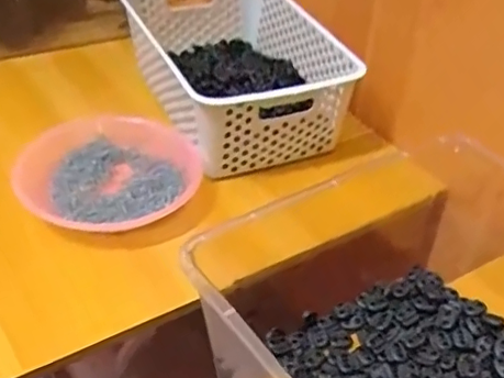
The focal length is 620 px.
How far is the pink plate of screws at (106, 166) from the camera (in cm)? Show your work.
Endpoints: (10, 174), (203, 174)
Actual span ≈ 20.9 cm
Span in pixels = 203 − 10 = 193 px
Depth = focal length × actual span ÷ span in pixels = 620 × 20.9 ÷ 193 = 67.1 cm
